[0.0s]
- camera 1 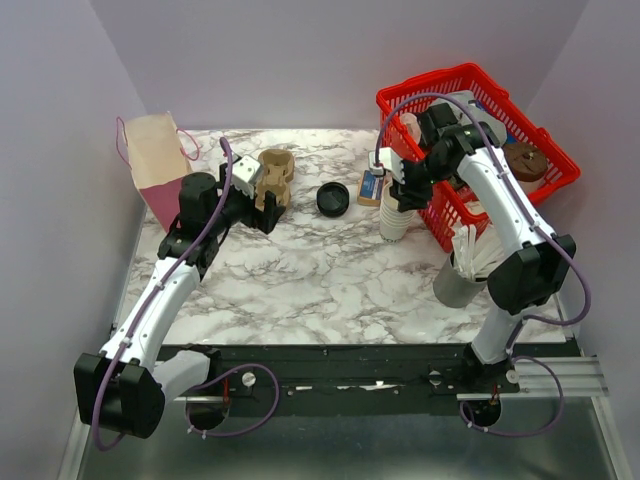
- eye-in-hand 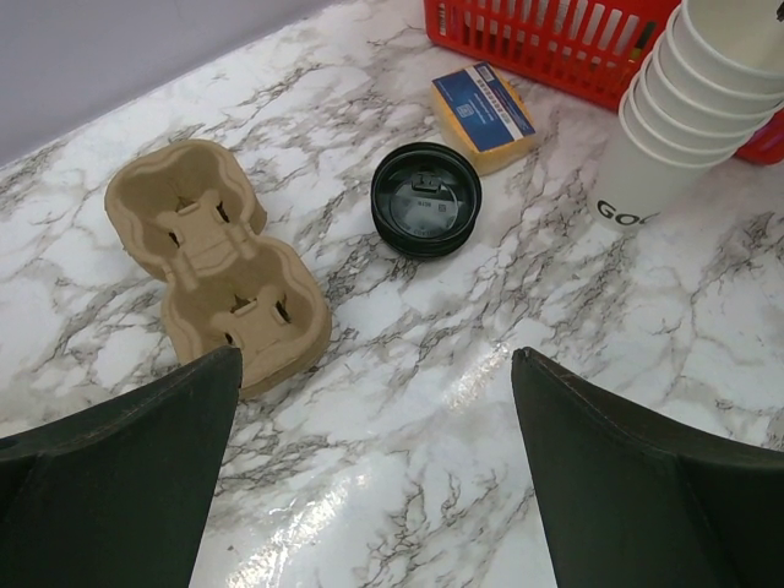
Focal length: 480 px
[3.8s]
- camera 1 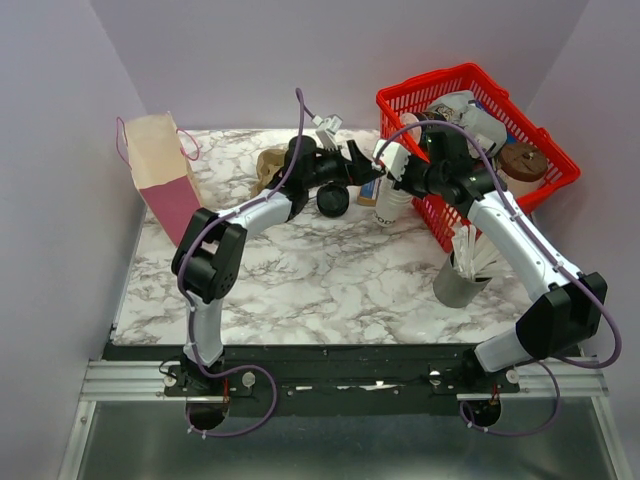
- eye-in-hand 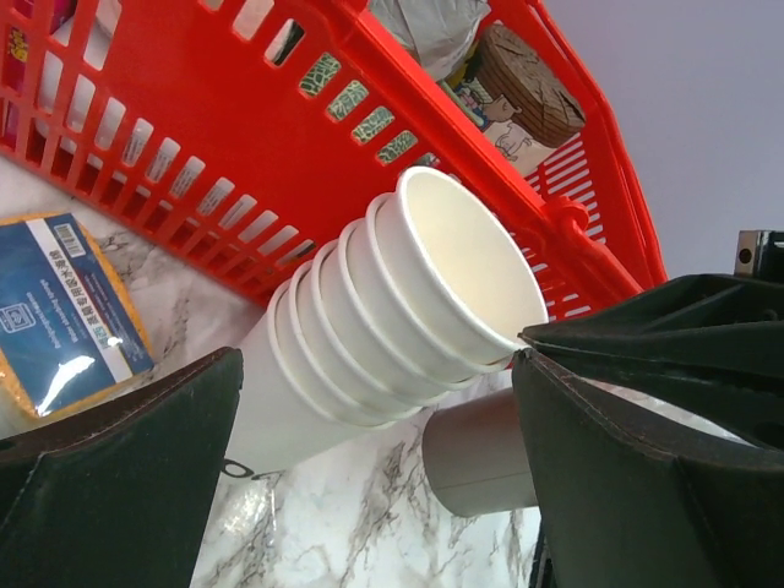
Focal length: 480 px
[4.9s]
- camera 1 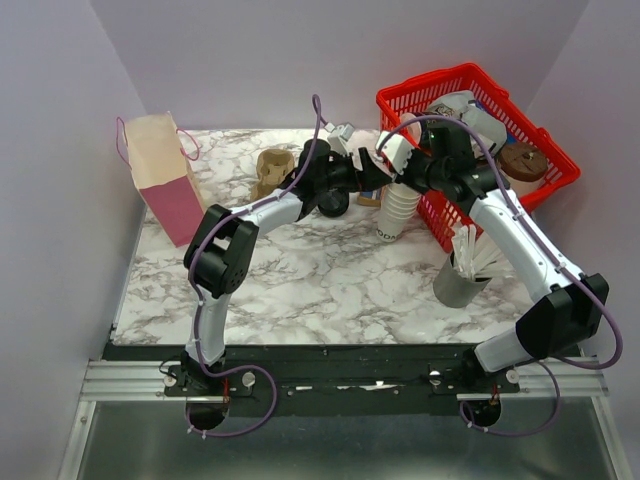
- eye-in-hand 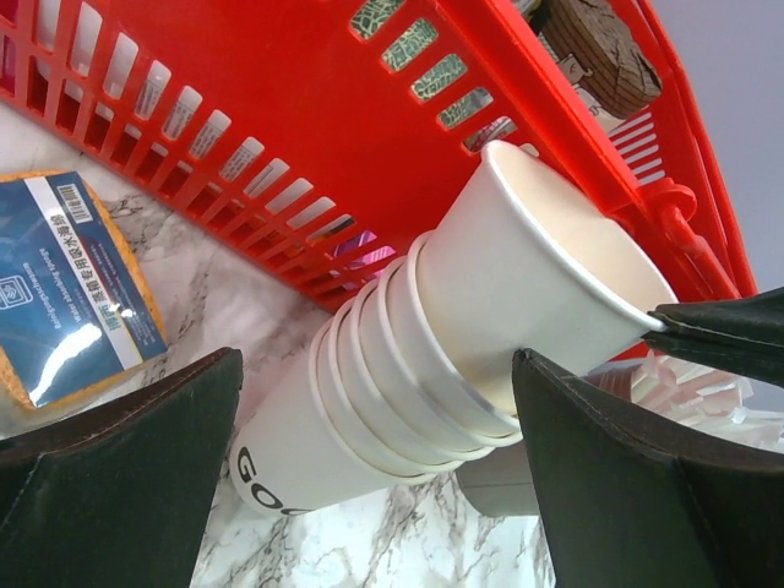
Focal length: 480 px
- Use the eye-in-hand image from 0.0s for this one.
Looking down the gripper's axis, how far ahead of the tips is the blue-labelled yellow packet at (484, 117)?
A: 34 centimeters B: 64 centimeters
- A: 34 centimeters
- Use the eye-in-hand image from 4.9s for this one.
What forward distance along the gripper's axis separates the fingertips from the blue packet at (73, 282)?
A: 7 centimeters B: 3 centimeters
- A: 7 centimeters
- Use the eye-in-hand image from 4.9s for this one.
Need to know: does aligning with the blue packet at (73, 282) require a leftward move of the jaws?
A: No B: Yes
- B: Yes
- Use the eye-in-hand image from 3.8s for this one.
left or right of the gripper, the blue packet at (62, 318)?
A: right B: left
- B: left
